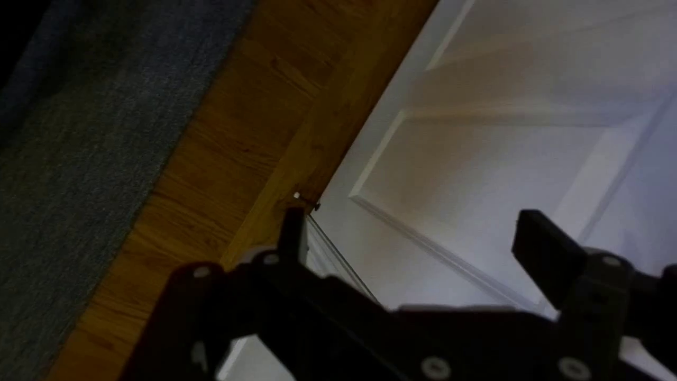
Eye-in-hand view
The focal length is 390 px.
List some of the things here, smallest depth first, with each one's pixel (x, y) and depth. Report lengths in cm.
1. white panel door: [496, 109]; 59.4 cm
2. gray rug: [94, 107]; 96.3 cm

